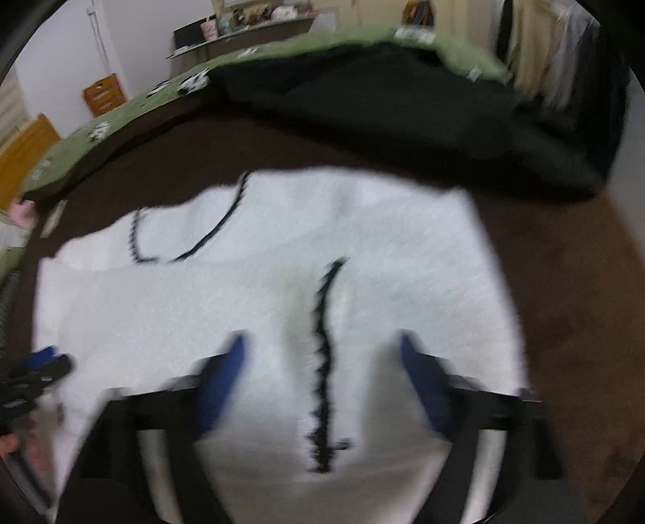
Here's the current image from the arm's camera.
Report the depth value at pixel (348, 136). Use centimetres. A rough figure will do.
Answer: approx. 26cm
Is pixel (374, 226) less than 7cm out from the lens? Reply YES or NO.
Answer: NO
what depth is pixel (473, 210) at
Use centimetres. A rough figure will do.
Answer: approx. 19cm
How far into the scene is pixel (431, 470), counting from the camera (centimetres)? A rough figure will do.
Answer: approx. 8cm
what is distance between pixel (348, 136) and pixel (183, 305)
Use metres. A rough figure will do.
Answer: approx. 0.24m
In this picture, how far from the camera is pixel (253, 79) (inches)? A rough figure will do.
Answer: approx. 15in
